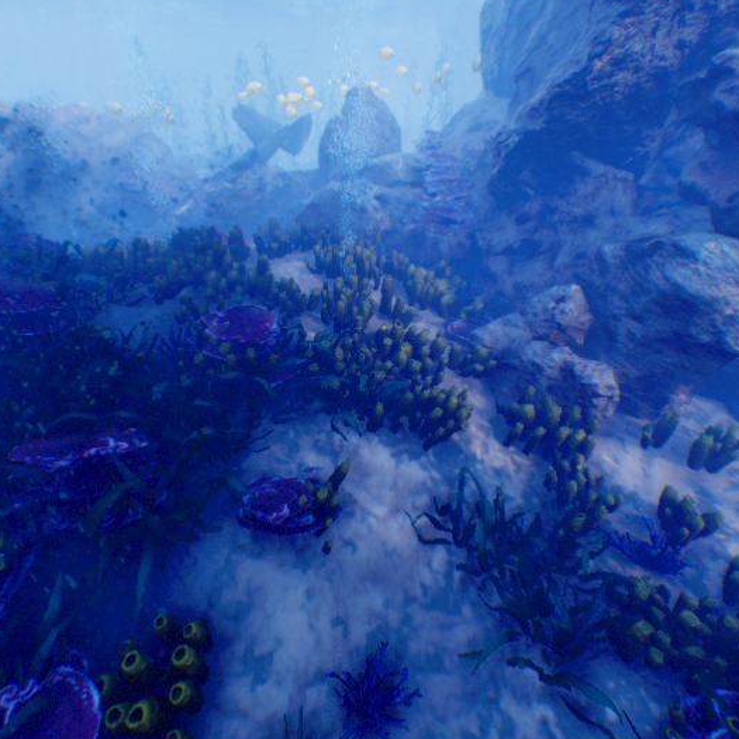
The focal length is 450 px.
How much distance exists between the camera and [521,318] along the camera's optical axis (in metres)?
7.45

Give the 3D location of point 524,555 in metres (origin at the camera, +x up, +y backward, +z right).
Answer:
(-2.04, -5.21, 1.69)

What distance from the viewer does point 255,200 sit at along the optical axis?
14.6m

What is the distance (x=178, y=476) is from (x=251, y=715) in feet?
7.38

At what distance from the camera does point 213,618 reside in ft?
13.9

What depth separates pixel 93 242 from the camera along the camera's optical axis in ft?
49.4

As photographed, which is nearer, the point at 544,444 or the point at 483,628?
the point at 483,628

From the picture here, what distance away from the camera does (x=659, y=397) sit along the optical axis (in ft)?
23.7

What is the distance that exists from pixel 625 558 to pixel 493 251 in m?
6.16

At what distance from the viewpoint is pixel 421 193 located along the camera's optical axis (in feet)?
35.9

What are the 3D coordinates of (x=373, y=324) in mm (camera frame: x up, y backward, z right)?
(810, -7899, 52)

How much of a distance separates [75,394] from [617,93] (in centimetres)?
878

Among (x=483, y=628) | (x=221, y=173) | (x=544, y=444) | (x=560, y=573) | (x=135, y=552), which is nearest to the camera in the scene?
(x=135, y=552)

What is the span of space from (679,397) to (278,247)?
25.5 ft

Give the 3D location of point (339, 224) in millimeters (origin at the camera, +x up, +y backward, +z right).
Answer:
(3664, -11114, -769)

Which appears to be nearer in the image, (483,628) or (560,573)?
(483,628)

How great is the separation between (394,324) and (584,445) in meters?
3.10

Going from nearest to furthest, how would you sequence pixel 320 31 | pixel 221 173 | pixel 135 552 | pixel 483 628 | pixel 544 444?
1. pixel 135 552
2. pixel 483 628
3. pixel 544 444
4. pixel 221 173
5. pixel 320 31

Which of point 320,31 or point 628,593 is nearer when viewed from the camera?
point 628,593

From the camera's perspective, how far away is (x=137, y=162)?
1648 centimetres

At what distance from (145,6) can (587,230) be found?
5360 centimetres

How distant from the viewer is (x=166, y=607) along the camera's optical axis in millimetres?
4220

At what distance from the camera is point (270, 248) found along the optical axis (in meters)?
9.22
